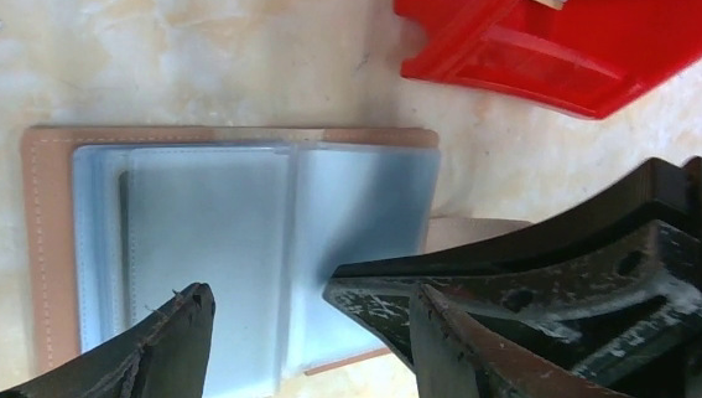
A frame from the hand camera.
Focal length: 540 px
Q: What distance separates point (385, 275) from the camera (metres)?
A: 0.196 m
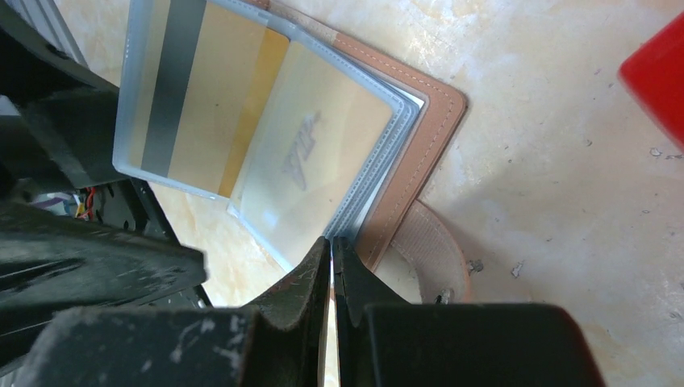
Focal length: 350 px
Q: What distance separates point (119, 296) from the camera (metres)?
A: 0.111 m
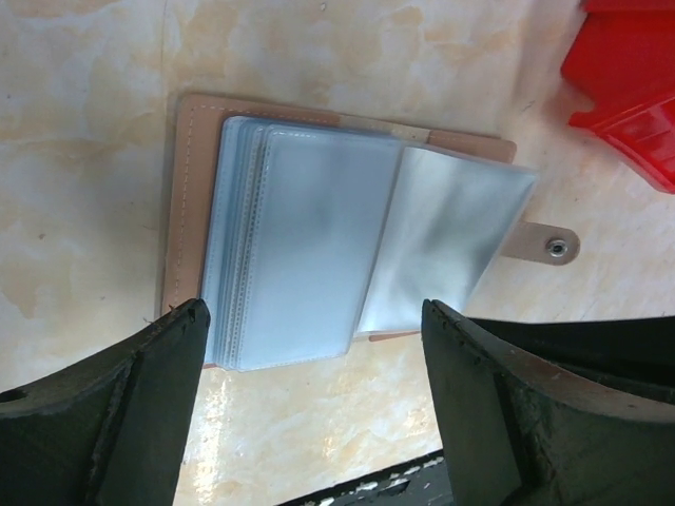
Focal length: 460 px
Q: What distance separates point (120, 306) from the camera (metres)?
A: 0.154 m
